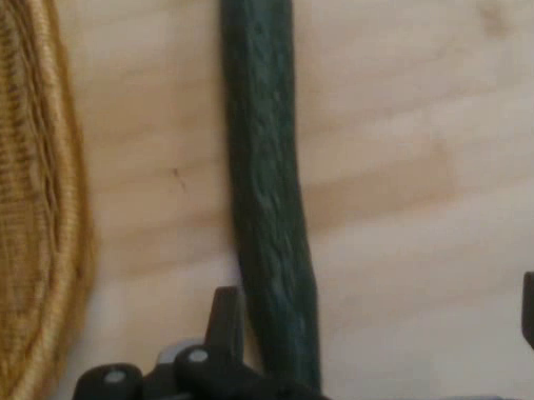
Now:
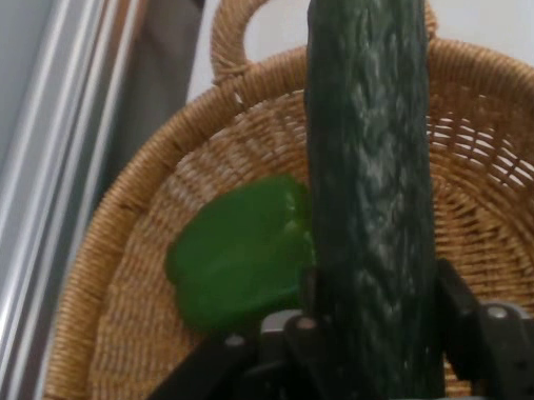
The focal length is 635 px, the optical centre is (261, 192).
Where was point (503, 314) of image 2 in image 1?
on the gripper
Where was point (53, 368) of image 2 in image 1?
out of view
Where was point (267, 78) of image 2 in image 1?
out of view
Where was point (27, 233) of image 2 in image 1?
out of view
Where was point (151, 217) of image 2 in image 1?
out of view
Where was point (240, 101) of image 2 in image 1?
out of view
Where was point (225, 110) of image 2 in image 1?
out of view
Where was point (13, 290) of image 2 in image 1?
out of view
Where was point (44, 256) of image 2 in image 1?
out of view
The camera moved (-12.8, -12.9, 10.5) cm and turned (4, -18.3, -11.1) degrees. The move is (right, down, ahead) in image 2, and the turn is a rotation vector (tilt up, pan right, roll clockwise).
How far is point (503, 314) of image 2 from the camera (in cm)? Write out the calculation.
In image 1: it moves with the camera, so can't triangulate
Estimated depth ≈ 13.2 cm
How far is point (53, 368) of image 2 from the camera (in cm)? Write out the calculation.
In image 1: out of view, so can't triangulate
Estimated depth ≈ 29.4 cm
